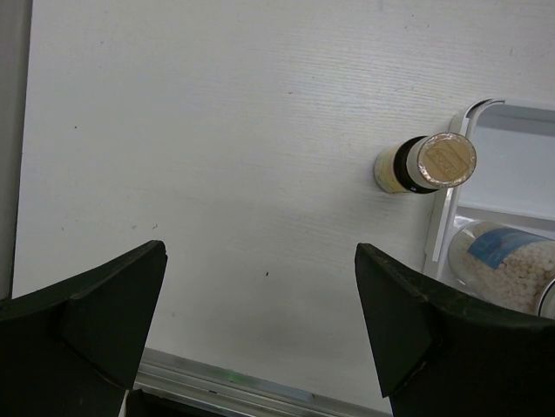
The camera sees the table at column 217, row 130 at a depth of 13.6 in.
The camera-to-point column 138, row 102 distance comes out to 14.1 in.
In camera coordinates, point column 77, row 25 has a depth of 14.4 in.
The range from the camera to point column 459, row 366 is 2.6 in.
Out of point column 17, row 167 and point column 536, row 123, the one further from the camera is point column 17, row 167.
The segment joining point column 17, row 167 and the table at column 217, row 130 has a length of 11.1 in.
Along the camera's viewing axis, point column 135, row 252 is 5.0 in out.
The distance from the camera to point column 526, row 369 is 2.0 in.
